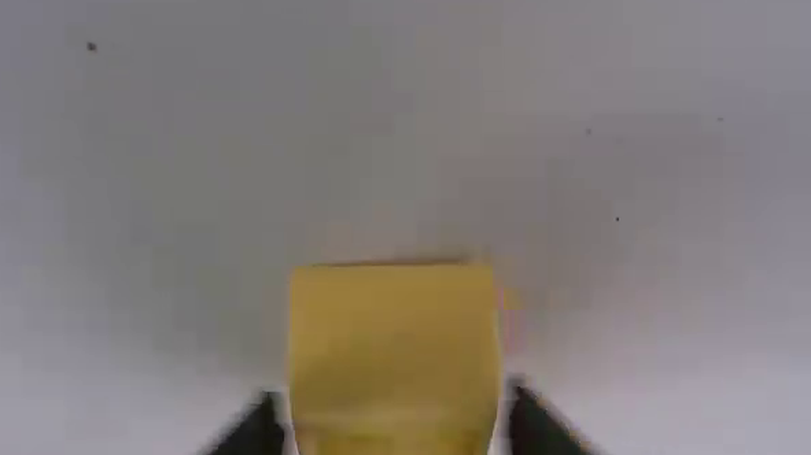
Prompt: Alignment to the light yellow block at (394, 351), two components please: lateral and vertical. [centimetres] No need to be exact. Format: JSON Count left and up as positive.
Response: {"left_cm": 0, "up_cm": 2}

